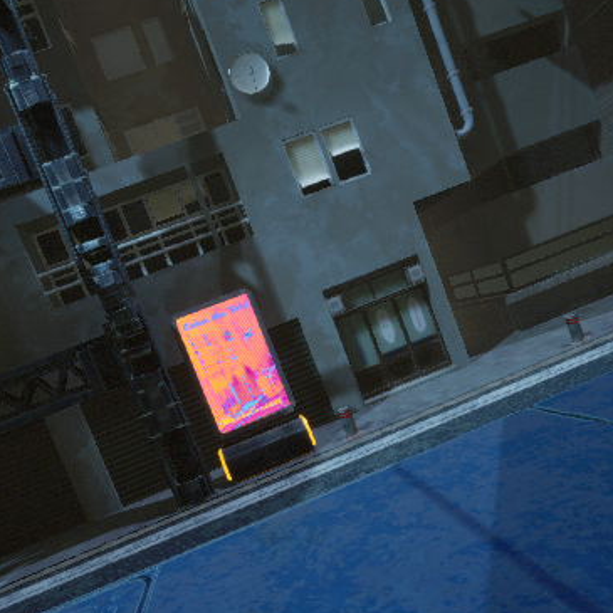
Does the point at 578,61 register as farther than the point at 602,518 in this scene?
Yes

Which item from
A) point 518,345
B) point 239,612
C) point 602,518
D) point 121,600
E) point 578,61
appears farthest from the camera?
point 578,61

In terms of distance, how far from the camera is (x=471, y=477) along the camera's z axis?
4.51ft

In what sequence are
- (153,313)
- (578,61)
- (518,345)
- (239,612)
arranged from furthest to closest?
(578,61) → (518,345) → (153,313) → (239,612)

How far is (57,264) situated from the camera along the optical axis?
12435 millimetres

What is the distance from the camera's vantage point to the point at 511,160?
15.3 metres

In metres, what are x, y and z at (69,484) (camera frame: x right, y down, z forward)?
(-5.19, 3.93, 11.26)

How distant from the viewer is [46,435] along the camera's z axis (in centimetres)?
1128

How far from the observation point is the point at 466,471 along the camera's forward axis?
1431 millimetres

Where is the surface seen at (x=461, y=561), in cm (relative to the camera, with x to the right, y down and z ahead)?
(30, 50, 100)

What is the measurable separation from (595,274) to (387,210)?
643 centimetres

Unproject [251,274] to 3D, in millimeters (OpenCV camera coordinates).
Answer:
(-1243, -638, 12065)

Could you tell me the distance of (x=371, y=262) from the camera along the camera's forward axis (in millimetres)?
12470

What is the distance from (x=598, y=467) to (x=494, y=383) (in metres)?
9.60

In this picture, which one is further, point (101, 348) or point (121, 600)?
point (101, 348)

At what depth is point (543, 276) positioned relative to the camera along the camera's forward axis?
15199mm

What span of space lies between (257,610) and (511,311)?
14706 mm

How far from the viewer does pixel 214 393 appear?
11.9 m

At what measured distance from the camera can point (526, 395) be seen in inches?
348

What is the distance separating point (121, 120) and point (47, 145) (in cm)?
691

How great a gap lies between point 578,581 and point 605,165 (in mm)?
16672

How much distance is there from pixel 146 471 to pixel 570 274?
39.2 feet

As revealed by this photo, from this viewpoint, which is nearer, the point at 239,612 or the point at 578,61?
the point at 239,612
